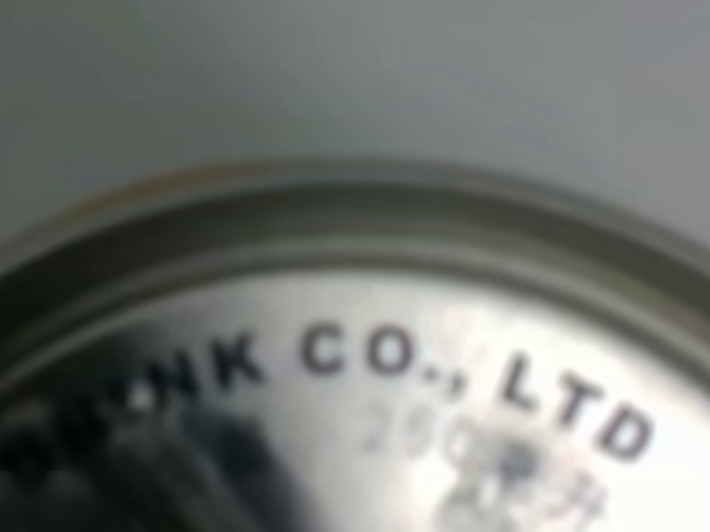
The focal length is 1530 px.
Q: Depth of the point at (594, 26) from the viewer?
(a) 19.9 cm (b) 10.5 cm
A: (a) 19.9 cm
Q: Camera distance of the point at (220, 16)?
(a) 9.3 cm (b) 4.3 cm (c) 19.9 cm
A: (c) 19.9 cm
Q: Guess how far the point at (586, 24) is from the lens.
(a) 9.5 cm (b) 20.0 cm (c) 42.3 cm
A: (b) 20.0 cm
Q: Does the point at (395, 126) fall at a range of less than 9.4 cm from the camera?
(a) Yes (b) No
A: (b) No
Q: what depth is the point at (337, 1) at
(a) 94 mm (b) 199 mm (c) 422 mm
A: (b) 199 mm
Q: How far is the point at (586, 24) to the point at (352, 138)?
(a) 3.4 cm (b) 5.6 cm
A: (a) 3.4 cm
